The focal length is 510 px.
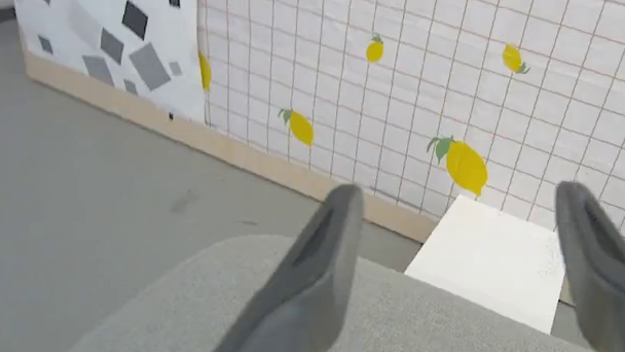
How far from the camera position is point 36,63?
4.362ft

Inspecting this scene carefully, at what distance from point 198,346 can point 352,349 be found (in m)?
0.097

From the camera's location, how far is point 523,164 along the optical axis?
774 mm

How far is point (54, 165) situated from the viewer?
1.119 metres

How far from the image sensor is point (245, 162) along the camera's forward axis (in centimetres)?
111.0

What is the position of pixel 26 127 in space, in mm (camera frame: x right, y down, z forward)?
(-594, -106, 1225)

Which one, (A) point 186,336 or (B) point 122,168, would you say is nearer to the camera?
(A) point 186,336

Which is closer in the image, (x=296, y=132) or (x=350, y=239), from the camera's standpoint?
(x=350, y=239)

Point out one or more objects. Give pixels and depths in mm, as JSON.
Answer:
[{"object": "lemon-print wall panel", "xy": [604, 90], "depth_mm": 655}, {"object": "white block", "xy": [492, 259], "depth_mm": 733}]

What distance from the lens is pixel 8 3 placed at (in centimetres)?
166.0

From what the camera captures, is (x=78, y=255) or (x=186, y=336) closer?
(x=186, y=336)

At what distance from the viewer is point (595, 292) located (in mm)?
74

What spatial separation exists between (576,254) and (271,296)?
0.173 feet

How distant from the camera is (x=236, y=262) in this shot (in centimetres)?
43.0

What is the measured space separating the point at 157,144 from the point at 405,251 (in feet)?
1.969

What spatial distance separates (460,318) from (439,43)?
51.9 cm

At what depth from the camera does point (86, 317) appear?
823 mm

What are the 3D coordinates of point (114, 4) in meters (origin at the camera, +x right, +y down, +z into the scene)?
(-0.383, -0.343, 1.101)
